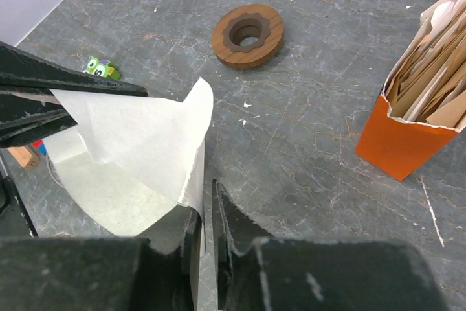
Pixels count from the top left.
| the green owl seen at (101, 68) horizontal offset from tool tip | Left 17.7 cm |
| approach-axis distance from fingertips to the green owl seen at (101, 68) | 32.1 cm |
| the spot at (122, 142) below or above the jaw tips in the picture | Above |
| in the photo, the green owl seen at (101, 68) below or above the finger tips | Above |
